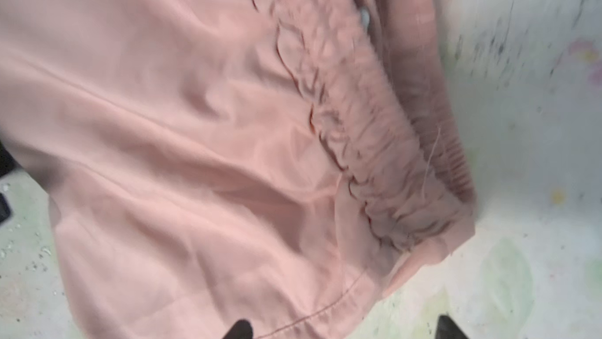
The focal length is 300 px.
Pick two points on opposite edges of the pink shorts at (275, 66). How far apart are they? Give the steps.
Actual span ≈ 25.7 cm
Endpoints: (9, 152), (435, 15)
Span in the image = √((435 − 9)² + (152 − 15)²) = 447 px
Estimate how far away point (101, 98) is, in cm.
16.2
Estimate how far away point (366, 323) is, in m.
0.190
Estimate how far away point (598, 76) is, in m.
0.157
